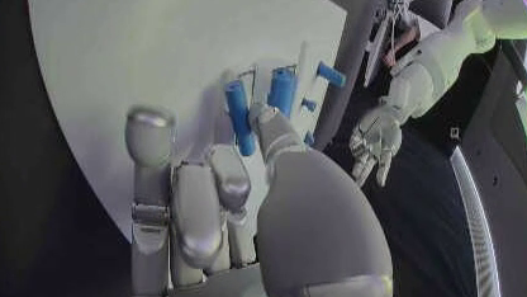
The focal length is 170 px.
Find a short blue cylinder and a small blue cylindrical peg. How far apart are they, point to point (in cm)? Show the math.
Short blue cylinder: at (281, 92), depth: about 15.1 cm
Small blue cylindrical peg: at (330, 75), depth: about 22.7 cm
Difference in the image plane: about 10.2 cm
Depth difference = 22.7 - 15.1 = 7.6 cm
Straight-line distance = sqrt(difference in the image plane^2 + depth difference^2) = sqrt(10.2^2 + 7.6^2) = 12.7 cm
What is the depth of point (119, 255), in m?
0.11
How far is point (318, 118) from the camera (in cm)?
38.8
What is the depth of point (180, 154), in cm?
12.7
